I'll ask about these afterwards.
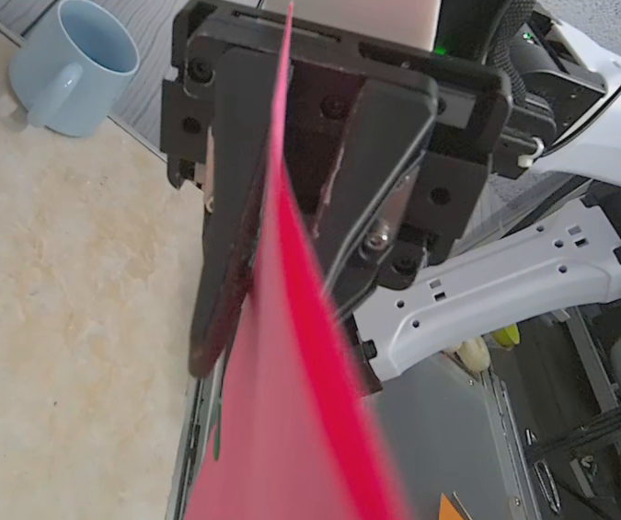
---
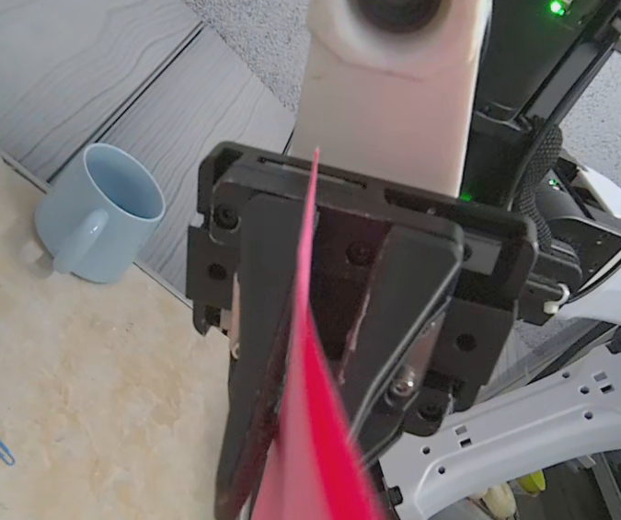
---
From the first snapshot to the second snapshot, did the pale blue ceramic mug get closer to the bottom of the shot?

yes

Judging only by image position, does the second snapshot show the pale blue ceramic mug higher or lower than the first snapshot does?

lower

